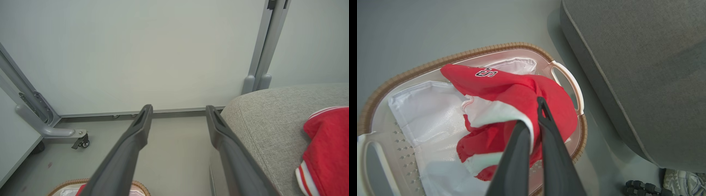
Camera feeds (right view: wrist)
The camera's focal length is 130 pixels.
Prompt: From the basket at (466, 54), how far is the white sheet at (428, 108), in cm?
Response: About 11.0 cm, straight-line.

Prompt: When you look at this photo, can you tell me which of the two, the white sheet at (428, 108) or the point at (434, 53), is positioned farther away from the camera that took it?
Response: the point at (434, 53)

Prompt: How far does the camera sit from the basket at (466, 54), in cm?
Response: The camera is 19.7 cm from the basket at (466, 54).

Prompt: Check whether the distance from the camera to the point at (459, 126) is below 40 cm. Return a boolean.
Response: True

